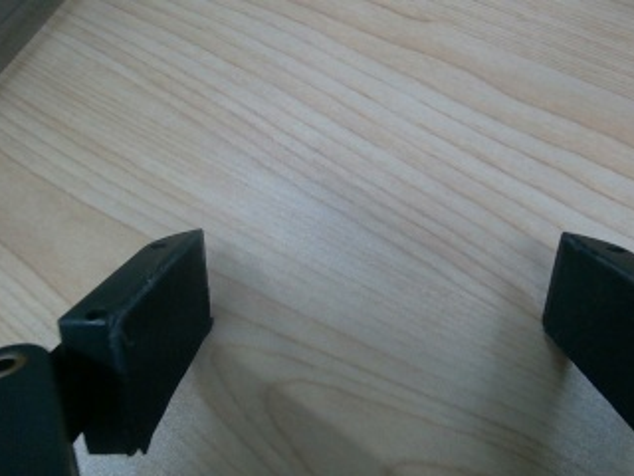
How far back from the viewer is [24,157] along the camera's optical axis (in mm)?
128

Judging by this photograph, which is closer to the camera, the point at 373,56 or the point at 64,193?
the point at 64,193

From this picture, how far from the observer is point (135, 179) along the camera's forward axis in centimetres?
12.2

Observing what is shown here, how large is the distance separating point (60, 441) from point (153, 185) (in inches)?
3.36

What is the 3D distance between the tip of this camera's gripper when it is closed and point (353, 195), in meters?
0.02

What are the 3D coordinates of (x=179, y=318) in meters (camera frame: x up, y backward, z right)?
(-0.014, -0.077, -0.024)

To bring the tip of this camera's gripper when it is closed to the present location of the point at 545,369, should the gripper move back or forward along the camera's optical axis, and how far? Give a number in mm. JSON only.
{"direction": "back", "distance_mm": 18}

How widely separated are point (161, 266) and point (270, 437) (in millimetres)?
44

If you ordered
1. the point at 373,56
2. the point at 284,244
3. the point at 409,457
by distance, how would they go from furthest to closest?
the point at 373,56, the point at 284,244, the point at 409,457

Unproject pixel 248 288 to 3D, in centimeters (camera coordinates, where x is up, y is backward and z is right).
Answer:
(-1.2, -10.6, -1.7)

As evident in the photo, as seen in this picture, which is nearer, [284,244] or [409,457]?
[409,457]

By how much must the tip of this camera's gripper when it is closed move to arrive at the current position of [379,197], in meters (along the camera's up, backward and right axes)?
(0.017, -0.004, 0.004)

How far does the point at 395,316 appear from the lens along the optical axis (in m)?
0.10

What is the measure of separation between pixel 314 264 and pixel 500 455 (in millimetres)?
58

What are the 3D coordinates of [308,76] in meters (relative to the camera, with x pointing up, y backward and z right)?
(0.052, -0.139, -0.003)

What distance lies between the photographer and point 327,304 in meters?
0.10

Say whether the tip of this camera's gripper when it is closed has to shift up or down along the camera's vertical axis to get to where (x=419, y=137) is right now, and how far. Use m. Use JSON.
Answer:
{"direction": "up", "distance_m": 0.036}

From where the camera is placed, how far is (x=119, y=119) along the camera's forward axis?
0.13 metres

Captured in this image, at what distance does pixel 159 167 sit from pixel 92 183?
0.02 meters

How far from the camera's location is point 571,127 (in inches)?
4.92

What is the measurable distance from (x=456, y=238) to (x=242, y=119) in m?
0.07

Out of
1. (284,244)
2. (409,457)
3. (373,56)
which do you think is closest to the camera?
(409,457)

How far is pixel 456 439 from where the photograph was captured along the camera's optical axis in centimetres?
8.8

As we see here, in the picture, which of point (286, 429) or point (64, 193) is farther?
point (64, 193)

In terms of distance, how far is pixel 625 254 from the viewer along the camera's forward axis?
7.6 centimetres

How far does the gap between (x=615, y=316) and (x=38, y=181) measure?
142mm

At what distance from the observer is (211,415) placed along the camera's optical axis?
0.09m
